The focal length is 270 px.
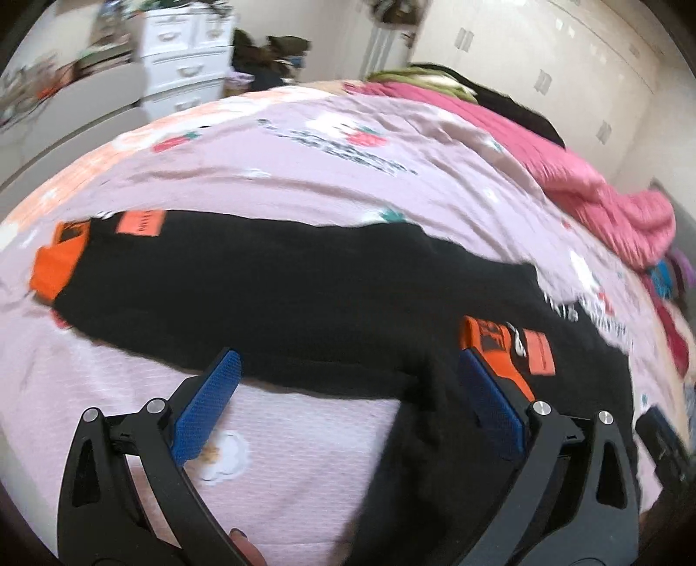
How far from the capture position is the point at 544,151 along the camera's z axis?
0.605m

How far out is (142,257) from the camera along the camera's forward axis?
160 millimetres

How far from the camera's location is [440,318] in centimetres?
19.0

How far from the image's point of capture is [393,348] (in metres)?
0.161

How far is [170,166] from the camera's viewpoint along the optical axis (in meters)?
0.238

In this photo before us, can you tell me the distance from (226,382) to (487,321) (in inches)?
7.80

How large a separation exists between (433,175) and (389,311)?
0.976ft

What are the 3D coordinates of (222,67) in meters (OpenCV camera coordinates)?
(-0.654, -1.090, 0.958)

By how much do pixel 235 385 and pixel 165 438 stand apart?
0.052 metres

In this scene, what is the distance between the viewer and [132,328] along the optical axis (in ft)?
0.415

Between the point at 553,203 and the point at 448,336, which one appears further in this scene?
the point at 553,203

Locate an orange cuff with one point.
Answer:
[52, 270]

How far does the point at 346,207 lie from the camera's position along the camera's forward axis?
26.7cm

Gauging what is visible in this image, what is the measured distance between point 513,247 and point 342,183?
248mm

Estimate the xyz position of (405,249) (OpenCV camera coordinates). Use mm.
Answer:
(49, -23, 223)

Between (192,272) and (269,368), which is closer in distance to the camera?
(269,368)

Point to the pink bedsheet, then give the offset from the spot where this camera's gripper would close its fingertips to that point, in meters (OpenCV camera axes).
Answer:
[305, 183], offset (-0.045, -0.134, 0.140)

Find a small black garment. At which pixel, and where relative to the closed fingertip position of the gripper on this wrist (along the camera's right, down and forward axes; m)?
(279, 296), offset (-0.045, -0.022, 0.041)

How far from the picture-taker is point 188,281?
160 millimetres

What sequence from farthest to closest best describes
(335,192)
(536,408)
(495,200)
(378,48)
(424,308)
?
(378,48), (495,200), (335,192), (424,308), (536,408)
